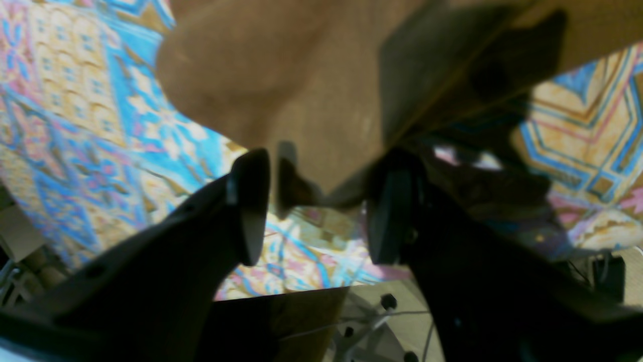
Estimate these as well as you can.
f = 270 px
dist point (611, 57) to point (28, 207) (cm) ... 56.2
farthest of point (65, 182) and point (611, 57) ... point (65, 182)
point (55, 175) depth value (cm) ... 27.8
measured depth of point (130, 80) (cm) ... 17.0
